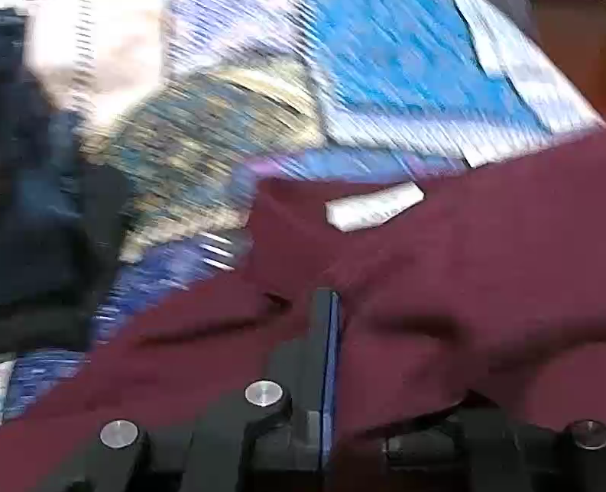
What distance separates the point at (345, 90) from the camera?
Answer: 14.9 in
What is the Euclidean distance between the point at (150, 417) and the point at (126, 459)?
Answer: 6.8 in
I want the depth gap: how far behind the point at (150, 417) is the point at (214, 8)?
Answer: 10.9 in
